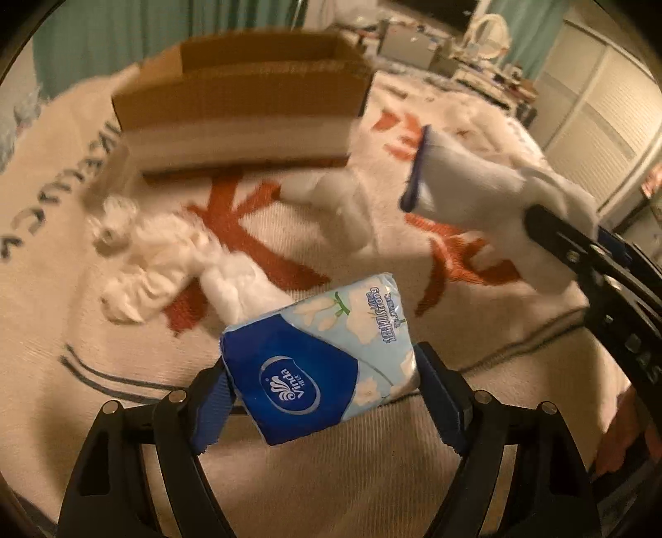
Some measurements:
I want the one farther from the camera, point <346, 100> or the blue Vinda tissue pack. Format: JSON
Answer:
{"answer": "point <346, 100>"}
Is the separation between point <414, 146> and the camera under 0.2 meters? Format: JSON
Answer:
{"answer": false}
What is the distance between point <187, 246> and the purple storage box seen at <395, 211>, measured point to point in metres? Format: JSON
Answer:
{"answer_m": null}
